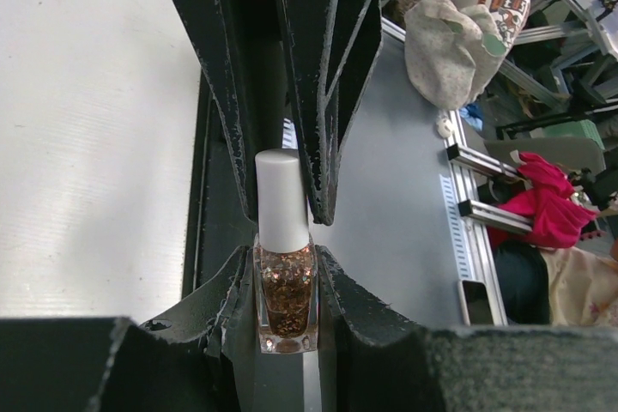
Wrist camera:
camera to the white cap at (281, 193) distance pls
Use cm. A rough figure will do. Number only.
11
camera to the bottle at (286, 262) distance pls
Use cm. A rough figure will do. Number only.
12
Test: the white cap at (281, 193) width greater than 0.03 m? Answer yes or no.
No
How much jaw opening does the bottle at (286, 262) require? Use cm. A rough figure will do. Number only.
2
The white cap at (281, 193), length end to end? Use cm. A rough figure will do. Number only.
3
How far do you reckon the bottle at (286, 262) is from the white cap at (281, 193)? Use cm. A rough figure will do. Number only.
2
